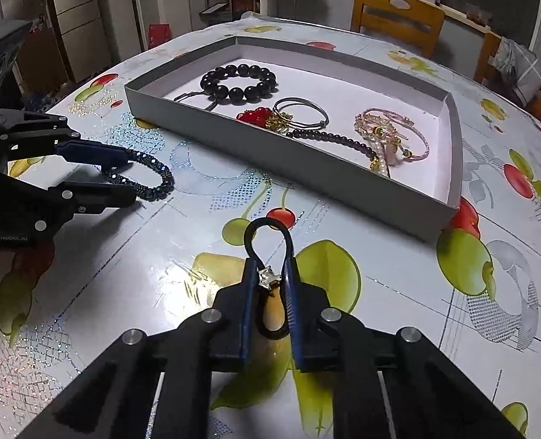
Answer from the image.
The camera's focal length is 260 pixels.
Input: I need to know which is nearer the camera, the point at (130, 35) or the point at (88, 211).
Output: the point at (88, 211)
Input: camera-to-point at (251, 48) minus camera-to-point at (222, 218)?
Output: ~5.6 inches
Input: Is the point at (132, 201) less than 10 inches away from where the picture was taken?
Output: yes
